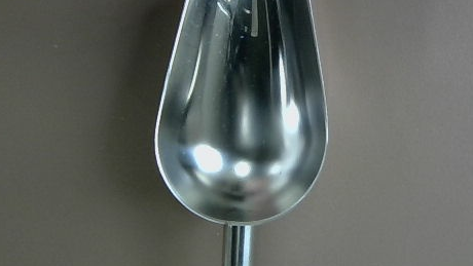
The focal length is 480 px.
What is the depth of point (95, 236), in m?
0.322
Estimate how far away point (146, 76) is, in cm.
30.5
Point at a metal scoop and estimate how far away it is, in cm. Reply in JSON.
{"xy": [240, 136], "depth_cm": 28.8}
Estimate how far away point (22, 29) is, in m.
0.301
